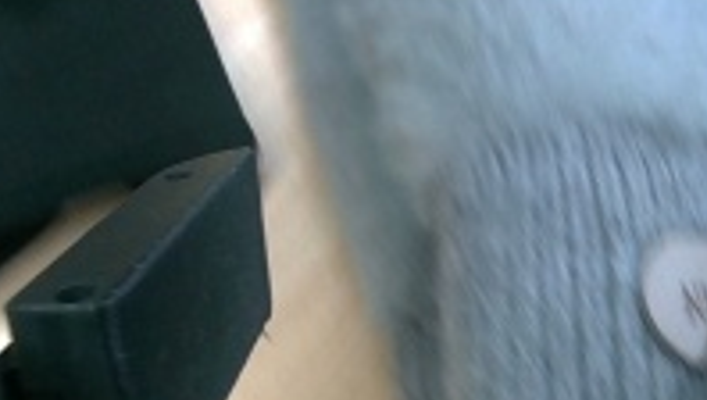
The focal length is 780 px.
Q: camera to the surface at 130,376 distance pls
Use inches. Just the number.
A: 3.0
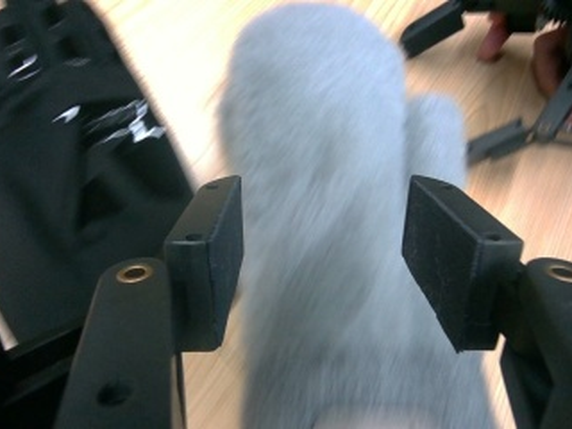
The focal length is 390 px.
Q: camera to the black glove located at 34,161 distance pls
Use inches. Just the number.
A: 7.1
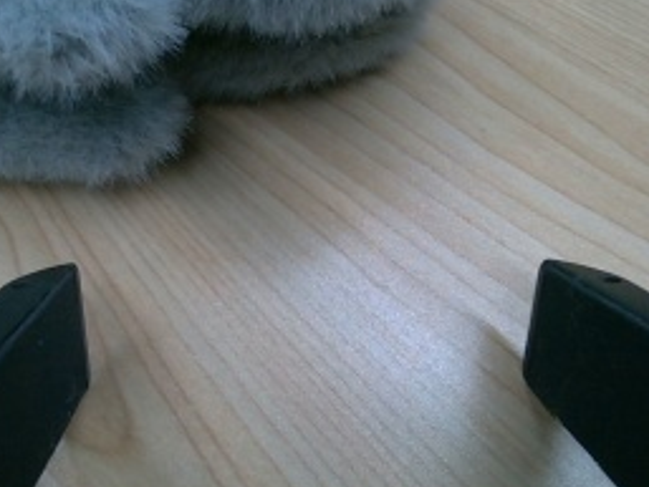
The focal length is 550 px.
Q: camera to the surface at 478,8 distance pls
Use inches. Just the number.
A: 6.2
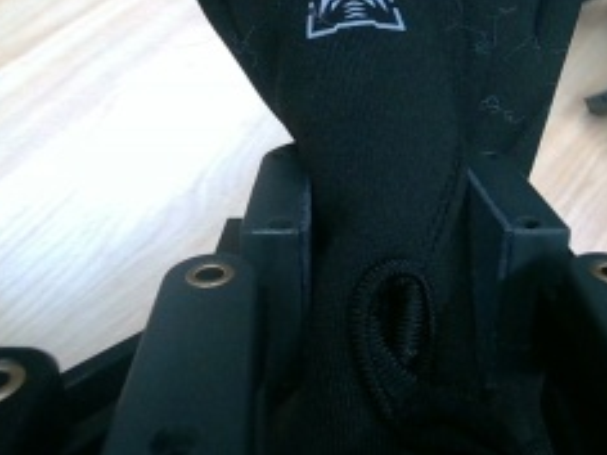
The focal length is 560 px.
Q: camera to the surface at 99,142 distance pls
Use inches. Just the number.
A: 12.1
